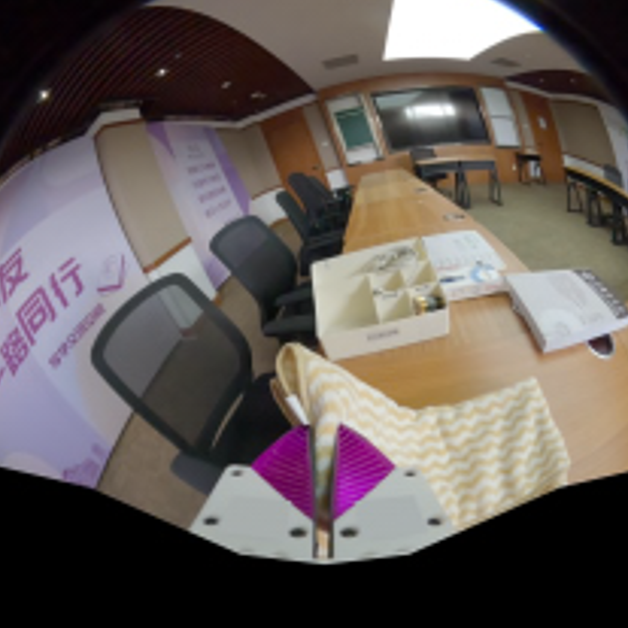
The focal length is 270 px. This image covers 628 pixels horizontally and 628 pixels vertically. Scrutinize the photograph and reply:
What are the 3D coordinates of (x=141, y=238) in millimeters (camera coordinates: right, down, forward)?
(-1553, -690, 1931)

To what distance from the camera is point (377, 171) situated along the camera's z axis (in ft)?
15.39

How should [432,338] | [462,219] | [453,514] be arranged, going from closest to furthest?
[453,514] → [432,338] → [462,219]

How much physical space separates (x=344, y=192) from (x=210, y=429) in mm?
2365

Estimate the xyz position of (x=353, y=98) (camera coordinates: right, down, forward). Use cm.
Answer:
(70.6, -423.1, 382.7)

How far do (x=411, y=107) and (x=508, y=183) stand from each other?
100.72 inches

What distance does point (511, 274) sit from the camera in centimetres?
42.6

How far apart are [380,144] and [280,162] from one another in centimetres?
210.9

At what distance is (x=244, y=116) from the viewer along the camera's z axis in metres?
4.20

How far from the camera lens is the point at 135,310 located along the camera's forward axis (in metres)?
0.65

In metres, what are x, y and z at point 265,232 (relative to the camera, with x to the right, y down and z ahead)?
(-0.264, -0.443, 1.375)

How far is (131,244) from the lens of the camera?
1.93 meters

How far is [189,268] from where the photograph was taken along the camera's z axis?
2518 millimetres

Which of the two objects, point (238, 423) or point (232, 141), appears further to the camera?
point (232, 141)

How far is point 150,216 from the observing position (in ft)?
6.67

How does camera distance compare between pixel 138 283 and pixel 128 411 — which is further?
pixel 138 283

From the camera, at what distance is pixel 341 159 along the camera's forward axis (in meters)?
4.71

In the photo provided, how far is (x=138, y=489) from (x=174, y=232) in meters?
2.32

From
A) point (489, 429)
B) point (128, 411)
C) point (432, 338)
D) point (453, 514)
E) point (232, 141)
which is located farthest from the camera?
point (232, 141)

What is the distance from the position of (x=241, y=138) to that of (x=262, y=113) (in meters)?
0.69

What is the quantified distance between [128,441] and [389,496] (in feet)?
7.34

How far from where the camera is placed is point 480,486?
18.0 centimetres

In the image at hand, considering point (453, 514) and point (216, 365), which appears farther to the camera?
point (216, 365)
